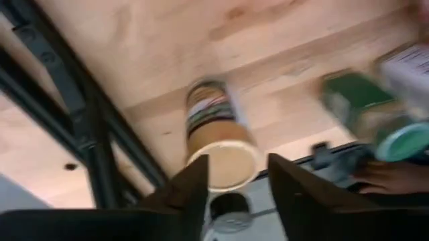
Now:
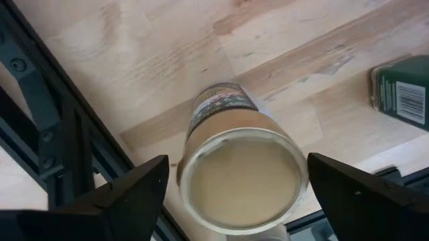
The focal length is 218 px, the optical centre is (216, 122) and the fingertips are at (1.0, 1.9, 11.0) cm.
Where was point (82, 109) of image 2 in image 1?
[98, 91]
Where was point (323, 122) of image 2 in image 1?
[283, 110]
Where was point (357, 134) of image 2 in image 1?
[306, 119]
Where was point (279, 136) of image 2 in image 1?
[246, 144]
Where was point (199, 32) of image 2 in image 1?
[197, 36]
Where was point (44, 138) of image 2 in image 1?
[76, 119]
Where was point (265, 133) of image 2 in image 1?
[238, 143]
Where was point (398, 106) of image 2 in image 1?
[334, 108]
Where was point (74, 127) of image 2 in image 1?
[96, 109]
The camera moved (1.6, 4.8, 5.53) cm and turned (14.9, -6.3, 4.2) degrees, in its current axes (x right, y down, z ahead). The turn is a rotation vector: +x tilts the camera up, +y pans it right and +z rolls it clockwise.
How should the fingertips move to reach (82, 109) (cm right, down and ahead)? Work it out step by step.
Same point in image 1: (98, 91)
Lens distortion: small
With the camera's turn undone = (98, 91) rotated by (-14.9, 6.3, -4.2) degrees = (127, 156)
Parallax in y = 156 - 109 = 47 px
Pixels from centre = 156 - 122 = 34 px
Depth = (focal length × move down - pixels from centre × move ahead) / parallax = (218 × 4.8 - 34 × 5.53) / 47 = (1046.4 - 188.02) / 47 = 858.38 / 47 = 18.3 cm
Right of the camera = (x - centre x) × depth / focal length = (82 - 216) × 18.3 / 218 = -11.2 cm
Down from the camera = (y - centre y) × depth / focal length = (109 - 122) × 18.3 / 218 = -1.1 cm
From the fingertips = (right, down, depth) - fingertips = (-11.2, -1.1, 18.3) - (1.0, 1.9, 11.0) = (-12.2, -3.0, 7.3) cm
Is that point where the fingertips would close? no
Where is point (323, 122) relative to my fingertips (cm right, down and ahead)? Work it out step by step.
Same point in image 1: (283, 110)
Lens distortion: small
With the camera's turn undone = (283, 110) rotated by (-14.9, 6.3, -4.2) degrees = (313, 162)
Parallax in y = 162 - 122 = 40 px
Pixels from centre = 162 - 122 = 40 px
Depth = (focal length × move down - pixels from centre × move ahead) / parallax = (218 × 4.8 - 40 × 5.53) / 40 = (1046.4 - 221.2) / 40 = 825.2 / 40 = 20.6 cm
Right of the camera = (x - centre x) × depth / focal length = (323 - 216) × 20.6 / 218 = 10.1 cm
Down from the camera = (y - centre y) × depth / focal length = (122 - 122) × 20.6 / 218 = 0.0 cm
From the fingertips = (right, down, depth) - fingertips = (10.1, 0.0, 20.6) - (1.0, 1.9, 11.0) = (9.1, -1.9, 9.6) cm
Is that point where the fingertips would close? no
